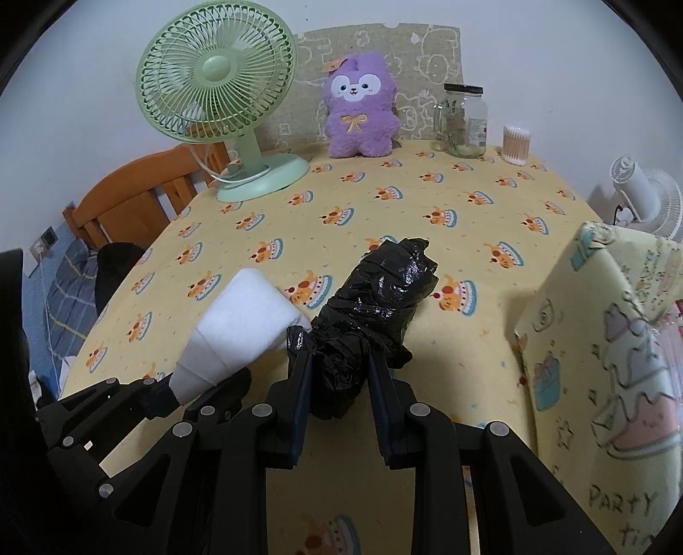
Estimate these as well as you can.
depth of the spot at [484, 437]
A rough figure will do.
64 millimetres

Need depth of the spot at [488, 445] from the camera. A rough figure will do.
59 millimetres

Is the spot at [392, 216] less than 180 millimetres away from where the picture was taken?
no

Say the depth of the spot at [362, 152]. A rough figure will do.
422 millimetres

